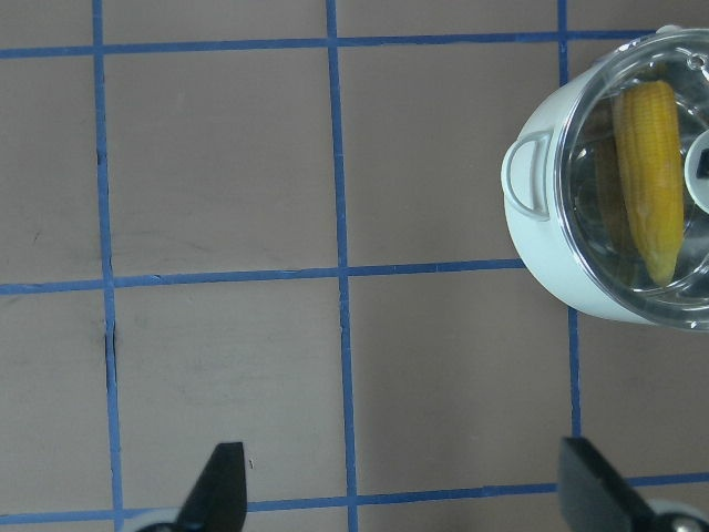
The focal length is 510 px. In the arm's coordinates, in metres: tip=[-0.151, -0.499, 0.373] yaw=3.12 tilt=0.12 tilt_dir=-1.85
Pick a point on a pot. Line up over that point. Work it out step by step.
Pot: pixel (567, 154)
Going straight down, the gripper lands at: (359, 326)
Error right in the image ≈ 0.161 m
Error up in the image ≈ 0.148 m
Image right, in the arm's axes = (cos(yaw), sin(yaw)) = (cos(3.12), sin(3.12)) = (-1.000, 0.022)
Image up, in the arm's axes = (-sin(yaw), cos(yaw)) = (-0.022, -1.000)
Move = error right * image right + error up * image up = 0.161 * (-1.000, 0.022) + 0.148 * (-0.022, -1.000) = (-0.164, -0.144) m
Target = tip + move = (-0.151, -0.499) + (-0.164, -0.144) = (-0.315, -0.643) m
Length of the move = sqrt((-0.164)^2 + (-0.144)^2) = 0.218 m
Lined up already (within 0.02 m)? 0.218 >= 0.02, so no
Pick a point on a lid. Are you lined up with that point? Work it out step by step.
Lid: pixel (632, 165)
Going straight down, the gripper lands at: (359, 326)
Error right in the image ≈ 0.246 m
Error up in the image ≈ 0.150 m
Image right, in the arm's axes = (cos(yaw), sin(yaw)) = (cos(3.12), sin(3.12)) = (-1.000, 0.022)
Image up, in the arm's axes = (-sin(yaw), cos(yaw)) = (-0.022, -1.000)
Move = error right * image right + error up * image up = 0.246 * (-1.000, 0.022) + 0.150 * (-0.022, -1.000) = (-0.249, -0.145) m
Target = tip + move = (-0.151, -0.499) + (-0.249, -0.145) = (-0.400, -0.644) m
Length of the move = sqrt((-0.249)^2 + (-0.145)^2) = 0.288 m
Lined up (within 0.02 m)? 0.288 >= 0.02, so no
